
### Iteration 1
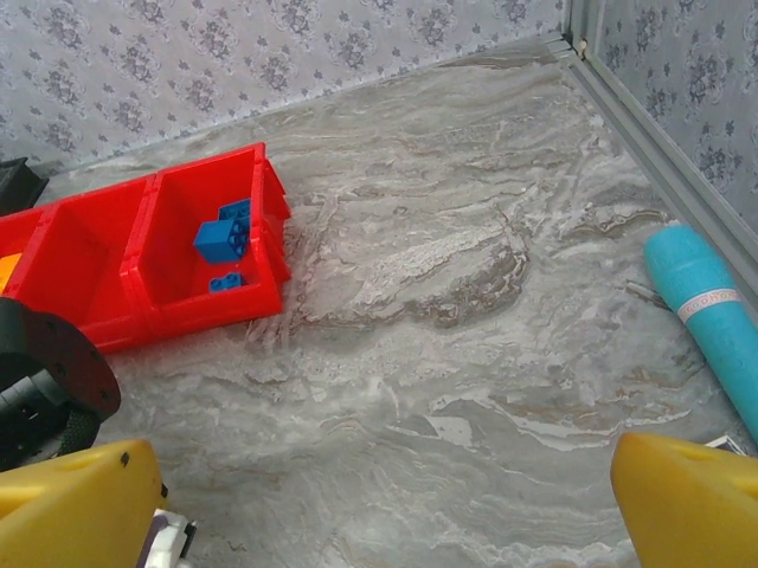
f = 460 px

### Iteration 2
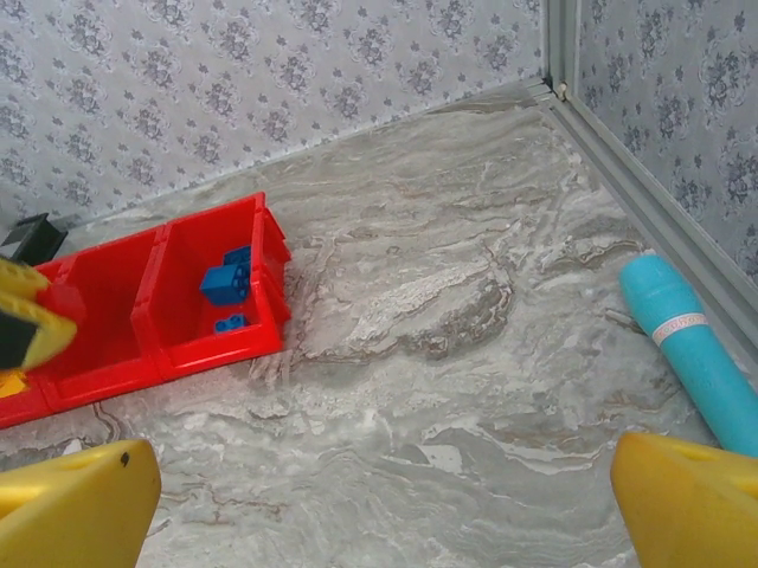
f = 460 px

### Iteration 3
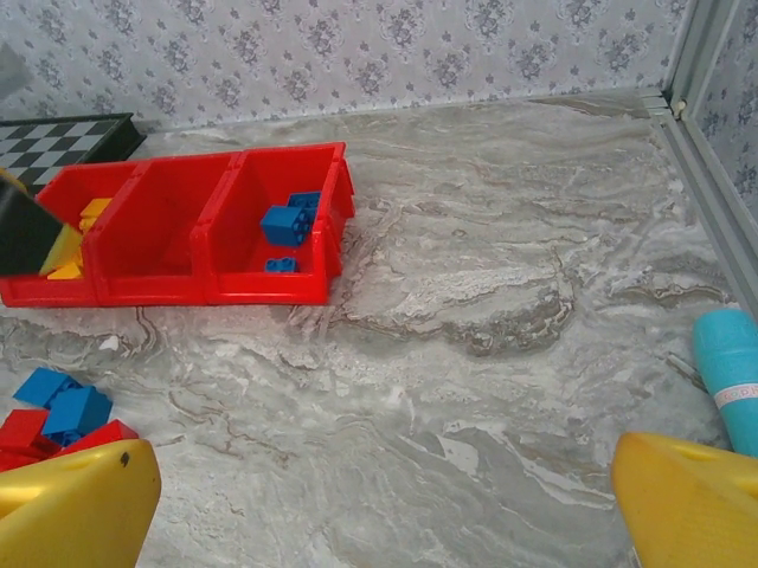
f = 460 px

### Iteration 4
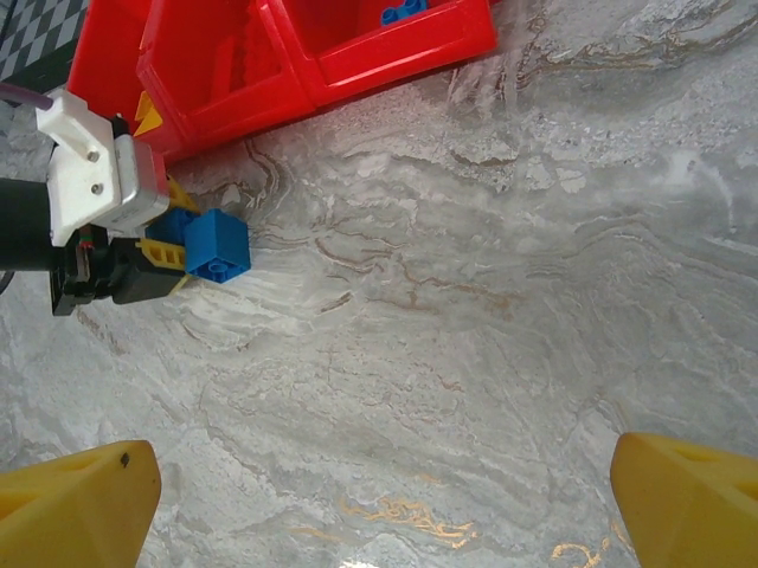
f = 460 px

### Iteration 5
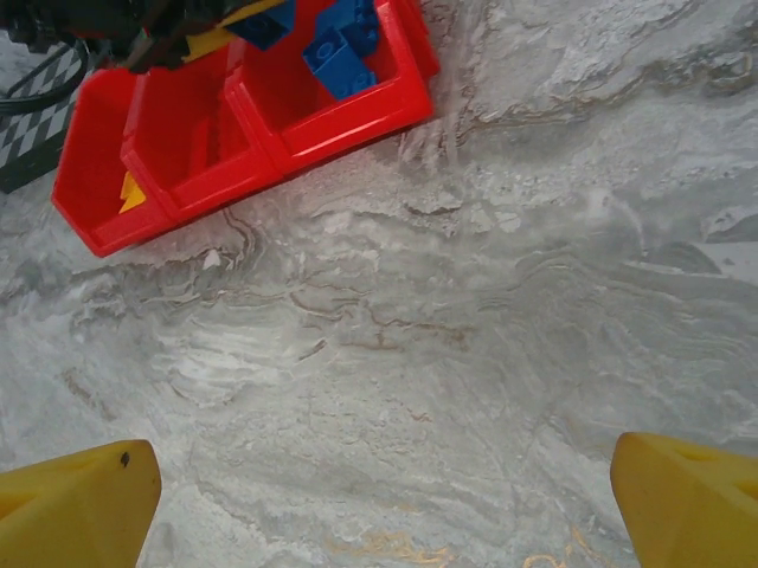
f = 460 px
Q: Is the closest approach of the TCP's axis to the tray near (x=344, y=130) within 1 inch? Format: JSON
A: {"value": false}
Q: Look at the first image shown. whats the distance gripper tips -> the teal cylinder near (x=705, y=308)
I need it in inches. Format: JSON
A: {"value_in": 11.9}
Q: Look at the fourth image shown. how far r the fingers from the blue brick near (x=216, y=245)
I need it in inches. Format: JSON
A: {"value_in": 9.9}
